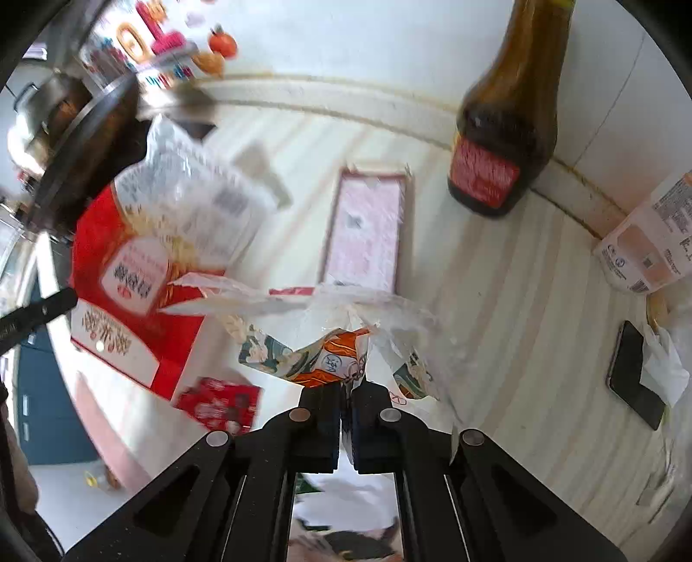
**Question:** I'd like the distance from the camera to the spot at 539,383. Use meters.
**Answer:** 0.153 m

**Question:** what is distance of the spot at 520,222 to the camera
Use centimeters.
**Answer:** 19.1 cm

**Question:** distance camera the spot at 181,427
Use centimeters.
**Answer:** 17.9 cm

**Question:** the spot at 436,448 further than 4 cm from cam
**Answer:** yes

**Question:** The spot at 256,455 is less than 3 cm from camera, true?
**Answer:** no

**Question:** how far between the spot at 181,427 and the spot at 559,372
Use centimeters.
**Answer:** 31.5 cm

